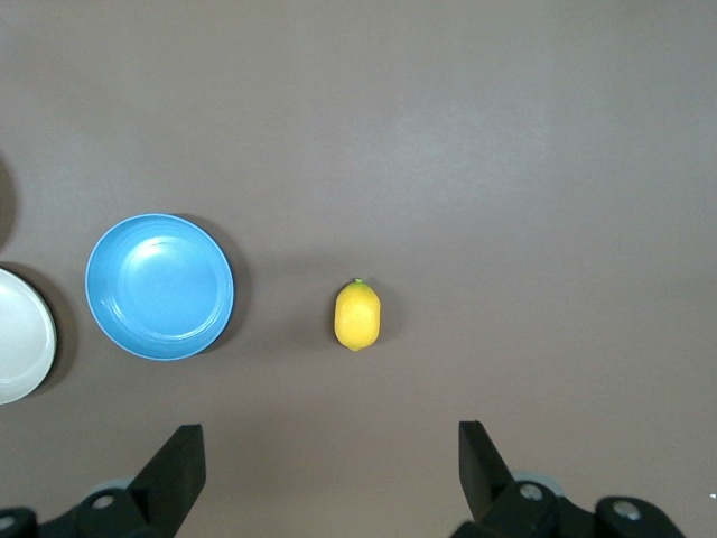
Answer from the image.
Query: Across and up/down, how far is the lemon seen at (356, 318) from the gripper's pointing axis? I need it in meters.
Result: You'd move 0.009 meters to the right and 0.043 meters down.
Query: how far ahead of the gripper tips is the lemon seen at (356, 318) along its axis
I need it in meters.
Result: Close to 0.371 meters.
